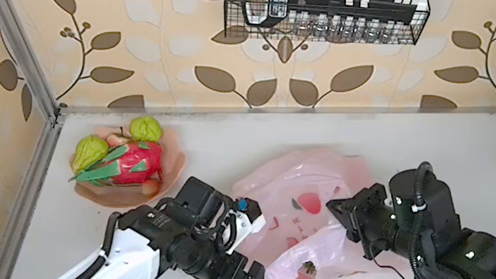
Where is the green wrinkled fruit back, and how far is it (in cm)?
(146, 128), 106.8 cm
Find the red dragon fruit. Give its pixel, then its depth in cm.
(137, 162), 101.3 cm
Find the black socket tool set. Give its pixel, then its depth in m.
(378, 13), 0.860 m
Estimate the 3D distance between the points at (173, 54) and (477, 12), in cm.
67.7
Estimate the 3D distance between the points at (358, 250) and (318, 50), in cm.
56.9
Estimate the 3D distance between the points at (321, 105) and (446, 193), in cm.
71.0
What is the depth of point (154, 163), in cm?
103.9
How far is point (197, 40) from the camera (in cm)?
110.3
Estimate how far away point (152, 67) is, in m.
1.164
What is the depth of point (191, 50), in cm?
112.2
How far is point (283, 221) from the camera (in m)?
1.022
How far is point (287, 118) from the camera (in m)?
1.230
